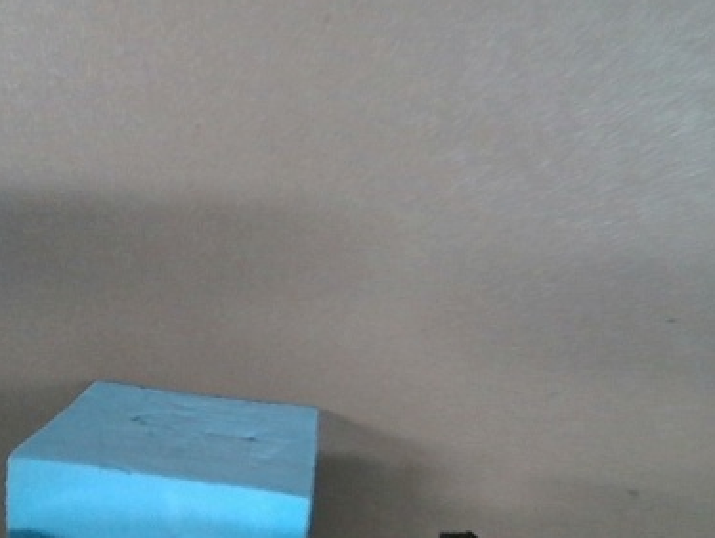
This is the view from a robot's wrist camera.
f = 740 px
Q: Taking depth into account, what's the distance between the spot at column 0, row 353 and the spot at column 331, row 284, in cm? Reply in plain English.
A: Taking depth into account, the spot at column 0, row 353 and the spot at column 331, row 284 are 9.3 cm apart.
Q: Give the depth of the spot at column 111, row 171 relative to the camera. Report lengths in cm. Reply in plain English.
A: The range from the camera to the spot at column 111, row 171 is 18.9 cm.
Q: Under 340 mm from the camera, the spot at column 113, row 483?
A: Yes.
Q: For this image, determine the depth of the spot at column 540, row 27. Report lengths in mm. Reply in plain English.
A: Seen from the camera, the spot at column 540, row 27 lies at a depth of 189 mm.
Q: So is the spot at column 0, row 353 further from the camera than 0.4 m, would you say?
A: No.
